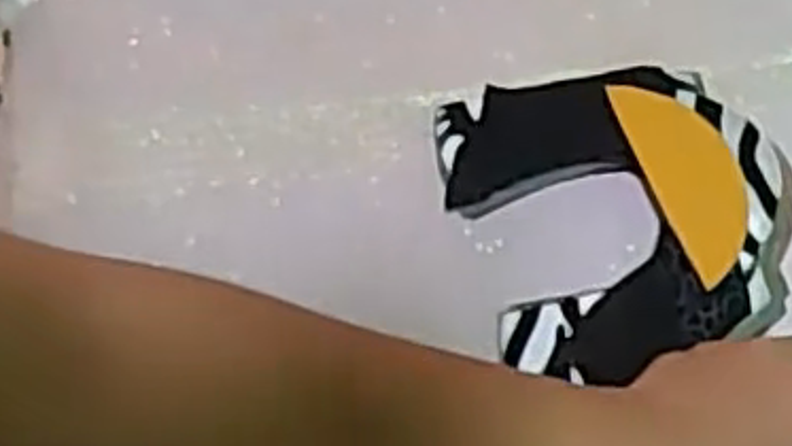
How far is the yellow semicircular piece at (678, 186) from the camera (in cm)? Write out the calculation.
Edges: (617, 85), (717, 284)
Physical size ≈ 10.1 cm
Size in the image = √((717 - 617)² + (284 - 85)²) = 223 px
Focal length ≈ 1300 px
Depth = focal length · physical size / size in the image = 1300 · 10.1 / 223 = 58.9 cm
